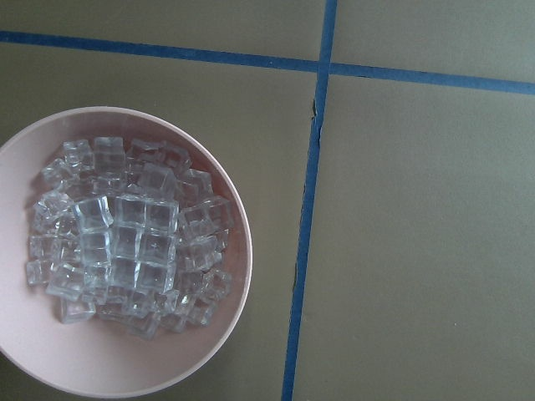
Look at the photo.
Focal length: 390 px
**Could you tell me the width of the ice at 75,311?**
2.6 cm.

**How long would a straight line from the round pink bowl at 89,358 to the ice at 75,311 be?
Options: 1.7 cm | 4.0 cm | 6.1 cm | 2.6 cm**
4.0 cm

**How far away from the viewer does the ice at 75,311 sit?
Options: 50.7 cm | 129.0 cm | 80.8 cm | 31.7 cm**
31.7 cm

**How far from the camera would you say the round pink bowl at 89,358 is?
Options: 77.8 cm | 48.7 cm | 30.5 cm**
30.5 cm

